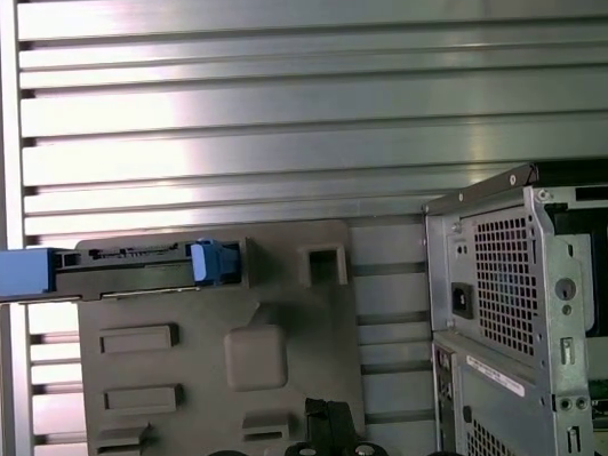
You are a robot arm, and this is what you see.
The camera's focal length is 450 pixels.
The spot at (456, 303) sits 33 cm from the camera.
As the crow flies, the spot at (553, 308) to the spot at (406, 338) is 18 cm.
Straight-line distance, the spot at (389, 413) to the spot at (317, 298): 11 cm.
Seen from the camera, of the spot at (538, 332) and the spot at (209, 36) the further one is the spot at (209, 36).
The direct distance between the spot at (456, 303) and the spot at (209, 36) works out to 29 cm.
Out of the spot at (389, 413) and the spot at (553, 308), closest to the camera is the spot at (553, 308).
